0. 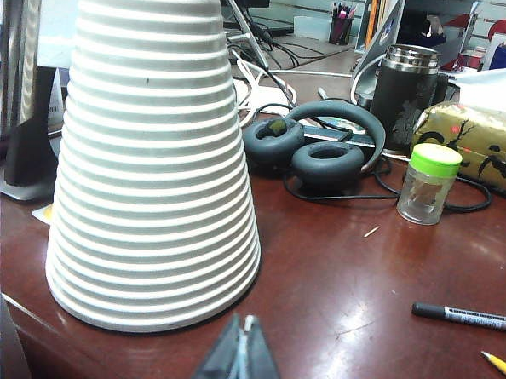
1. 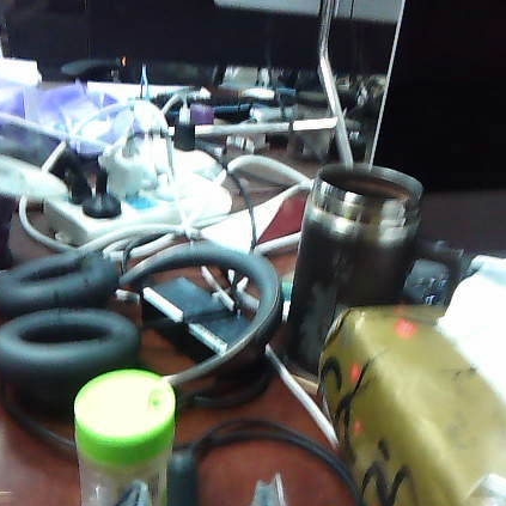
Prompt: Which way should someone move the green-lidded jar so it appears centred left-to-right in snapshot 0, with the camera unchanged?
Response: left

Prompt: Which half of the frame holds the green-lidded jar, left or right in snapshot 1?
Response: left

